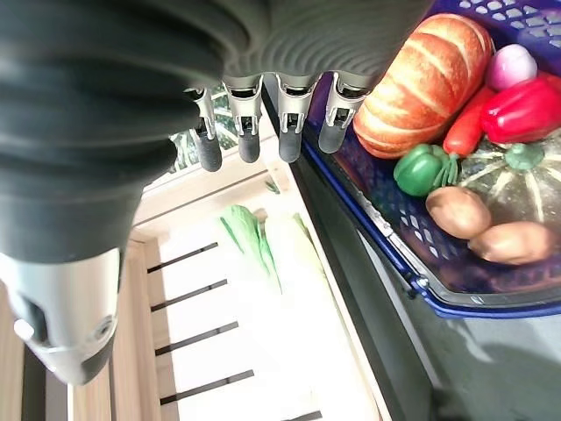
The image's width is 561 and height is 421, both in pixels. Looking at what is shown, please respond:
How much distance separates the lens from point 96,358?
0.074 meters

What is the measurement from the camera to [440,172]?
1.394 feet

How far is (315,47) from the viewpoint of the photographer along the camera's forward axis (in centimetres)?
7.7

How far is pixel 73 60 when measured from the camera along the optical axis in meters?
0.040

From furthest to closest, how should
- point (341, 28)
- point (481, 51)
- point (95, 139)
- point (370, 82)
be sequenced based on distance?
point (481, 51) → point (370, 82) → point (341, 28) → point (95, 139)

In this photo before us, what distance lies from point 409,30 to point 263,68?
41mm

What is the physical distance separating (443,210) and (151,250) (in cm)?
51.3

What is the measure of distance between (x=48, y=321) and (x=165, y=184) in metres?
0.404

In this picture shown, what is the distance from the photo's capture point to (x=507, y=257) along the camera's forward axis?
359mm

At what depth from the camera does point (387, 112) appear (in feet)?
1.358

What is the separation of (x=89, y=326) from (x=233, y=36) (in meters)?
0.074

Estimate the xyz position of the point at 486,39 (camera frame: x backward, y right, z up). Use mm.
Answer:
(-365, 292, 244)

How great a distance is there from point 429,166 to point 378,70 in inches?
15.40

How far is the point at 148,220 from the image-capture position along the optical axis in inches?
19.31

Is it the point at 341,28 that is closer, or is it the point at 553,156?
the point at 341,28

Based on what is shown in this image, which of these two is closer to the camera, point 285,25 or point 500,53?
point 285,25

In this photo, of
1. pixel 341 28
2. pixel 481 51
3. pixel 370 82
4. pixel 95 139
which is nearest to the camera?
pixel 95 139

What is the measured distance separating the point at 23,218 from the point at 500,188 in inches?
20.88

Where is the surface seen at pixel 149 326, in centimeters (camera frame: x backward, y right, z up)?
(-51.1, -21.6, -18.8)

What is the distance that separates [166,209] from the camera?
47.9 cm

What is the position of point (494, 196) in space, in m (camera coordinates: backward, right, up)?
(-0.410, 0.336, 0.041)

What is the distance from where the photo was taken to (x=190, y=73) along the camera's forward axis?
0.056 metres
